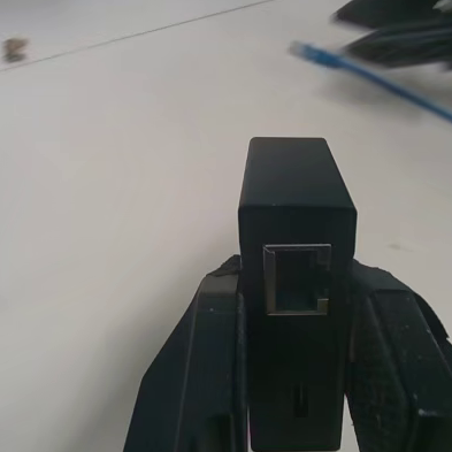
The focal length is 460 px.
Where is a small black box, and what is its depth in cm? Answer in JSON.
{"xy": [297, 291], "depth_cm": 8.0}
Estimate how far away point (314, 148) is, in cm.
10.8
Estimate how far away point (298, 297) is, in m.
0.08
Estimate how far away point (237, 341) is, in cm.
6.8
